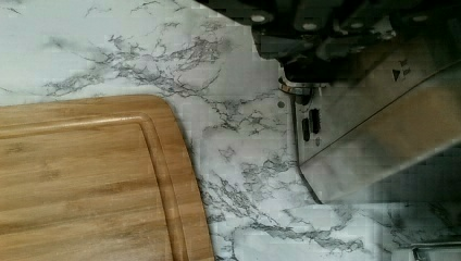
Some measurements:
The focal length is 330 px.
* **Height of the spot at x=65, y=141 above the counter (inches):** 0.8
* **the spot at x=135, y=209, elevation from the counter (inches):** 0.7
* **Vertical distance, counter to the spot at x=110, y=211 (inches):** 0.7
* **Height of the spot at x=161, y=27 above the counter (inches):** 0.0
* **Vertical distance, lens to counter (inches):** 10.0
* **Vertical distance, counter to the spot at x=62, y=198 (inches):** 0.8
